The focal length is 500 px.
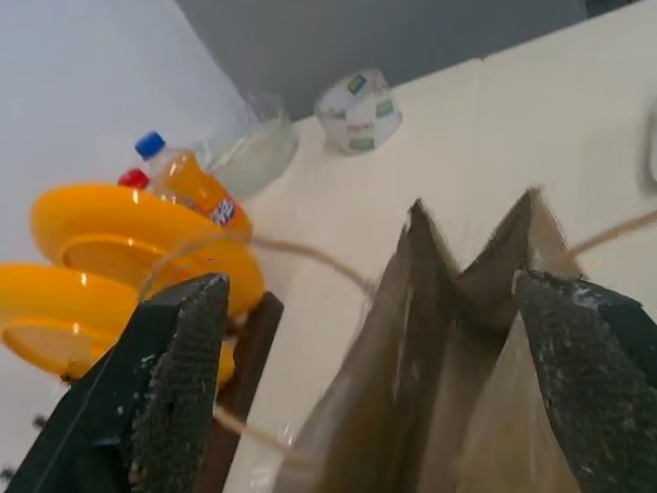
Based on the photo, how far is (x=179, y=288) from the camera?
0.09m

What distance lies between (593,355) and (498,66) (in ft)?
1.83

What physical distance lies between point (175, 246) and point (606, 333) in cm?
31.5

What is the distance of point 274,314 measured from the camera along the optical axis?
0.46 meters

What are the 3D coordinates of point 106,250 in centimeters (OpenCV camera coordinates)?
(-16.1, 0.3, 36.4)

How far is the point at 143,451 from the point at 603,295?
0.241ft

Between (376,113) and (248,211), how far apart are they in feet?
0.66

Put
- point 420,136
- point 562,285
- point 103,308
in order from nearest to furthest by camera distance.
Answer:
point 562,285
point 103,308
point 420,136

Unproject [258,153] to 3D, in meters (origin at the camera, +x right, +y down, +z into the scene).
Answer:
(-0.088, -0.118, 0.637)

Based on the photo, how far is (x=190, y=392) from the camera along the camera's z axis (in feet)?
0.26

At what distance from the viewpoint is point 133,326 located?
0.08m

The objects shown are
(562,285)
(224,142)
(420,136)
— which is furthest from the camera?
(224,142)

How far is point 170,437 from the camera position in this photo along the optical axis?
0.230 feet

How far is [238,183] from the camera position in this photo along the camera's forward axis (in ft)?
2.11

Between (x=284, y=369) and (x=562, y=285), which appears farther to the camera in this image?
(x=284, y=369)

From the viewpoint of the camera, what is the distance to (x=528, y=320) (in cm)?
10.0

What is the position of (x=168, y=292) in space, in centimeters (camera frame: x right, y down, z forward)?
(-2.8, 0.8, 8.9)

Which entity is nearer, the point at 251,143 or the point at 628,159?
the point at 628,159

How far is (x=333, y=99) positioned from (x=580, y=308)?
549 mm

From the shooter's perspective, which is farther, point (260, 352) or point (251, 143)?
point (251, 143)

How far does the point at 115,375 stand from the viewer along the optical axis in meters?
0.07

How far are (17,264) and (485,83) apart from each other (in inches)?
19.05

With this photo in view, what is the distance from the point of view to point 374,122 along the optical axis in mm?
567
